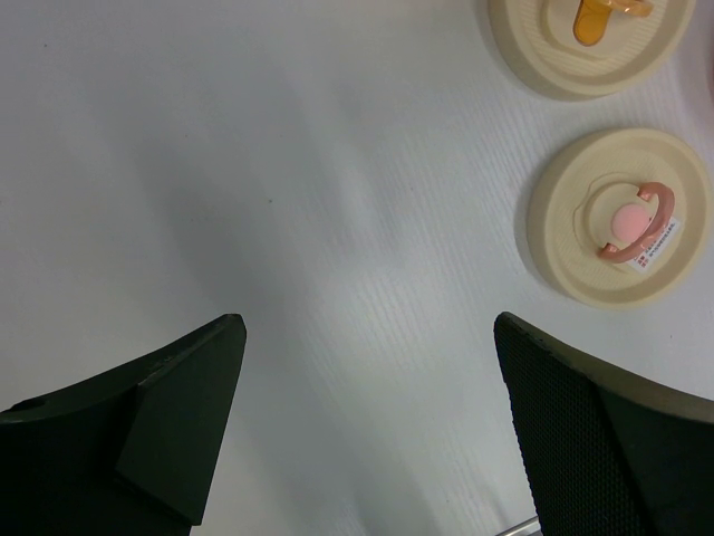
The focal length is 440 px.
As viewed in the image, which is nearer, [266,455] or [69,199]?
[69,199]

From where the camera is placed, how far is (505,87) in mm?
261

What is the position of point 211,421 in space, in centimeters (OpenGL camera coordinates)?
(-4.2, -4.2, -12.0)

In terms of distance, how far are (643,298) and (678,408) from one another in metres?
0.251

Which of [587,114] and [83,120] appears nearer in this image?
[83,120]

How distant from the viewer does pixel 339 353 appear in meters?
0.285

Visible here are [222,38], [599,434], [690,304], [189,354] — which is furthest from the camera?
[690,304]

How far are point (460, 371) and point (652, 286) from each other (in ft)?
0.452

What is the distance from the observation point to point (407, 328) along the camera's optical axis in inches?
11.28

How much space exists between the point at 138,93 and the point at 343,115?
11.4cm

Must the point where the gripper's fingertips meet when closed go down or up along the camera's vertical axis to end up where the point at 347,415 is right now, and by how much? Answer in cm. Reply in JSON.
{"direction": "down", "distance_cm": 8.0}

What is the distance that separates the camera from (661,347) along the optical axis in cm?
31.3

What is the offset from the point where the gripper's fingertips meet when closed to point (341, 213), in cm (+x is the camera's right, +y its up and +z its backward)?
(-1.4, 5.2, -11.7)

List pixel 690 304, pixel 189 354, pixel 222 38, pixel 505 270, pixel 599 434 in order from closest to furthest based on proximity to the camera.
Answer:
pixel 599 434
pixel 189 354
pixel 222 38
pixel 505 270
pixel 690 304

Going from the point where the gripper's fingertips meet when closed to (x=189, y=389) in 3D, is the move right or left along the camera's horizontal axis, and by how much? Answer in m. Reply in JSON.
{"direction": "left", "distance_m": 0.043}

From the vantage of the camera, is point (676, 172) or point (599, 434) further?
point (676, 172)

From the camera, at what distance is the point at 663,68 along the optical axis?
0.886ft

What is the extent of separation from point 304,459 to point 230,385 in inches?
7.38

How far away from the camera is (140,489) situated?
84 millimetres

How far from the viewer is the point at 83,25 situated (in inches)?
9.04

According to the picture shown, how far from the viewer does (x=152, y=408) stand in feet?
0.292

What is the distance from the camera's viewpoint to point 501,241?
28.2 centimetres

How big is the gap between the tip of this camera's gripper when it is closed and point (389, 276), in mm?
130

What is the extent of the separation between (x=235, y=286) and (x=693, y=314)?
0.319 m

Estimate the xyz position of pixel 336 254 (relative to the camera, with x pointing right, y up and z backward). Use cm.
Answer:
(-1.6, 0.9, -27.0)

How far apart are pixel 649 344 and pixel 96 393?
346 millimetres

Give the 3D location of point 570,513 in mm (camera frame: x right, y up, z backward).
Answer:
(45, -53, -94)
